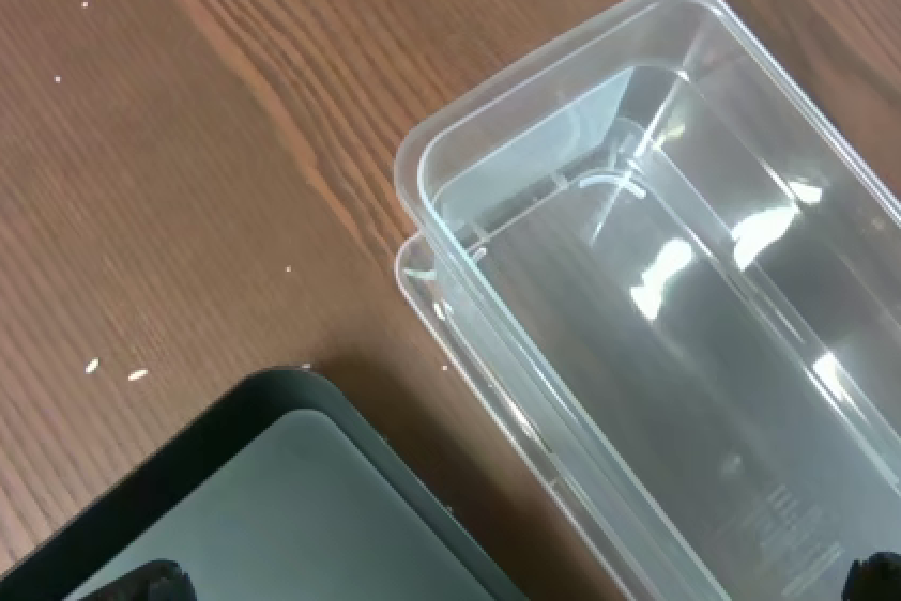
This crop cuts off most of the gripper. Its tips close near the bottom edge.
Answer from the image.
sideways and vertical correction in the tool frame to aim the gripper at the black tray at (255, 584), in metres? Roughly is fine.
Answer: left: 0.10; down: 0.13
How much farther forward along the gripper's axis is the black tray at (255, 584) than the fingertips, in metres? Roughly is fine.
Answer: 0.13
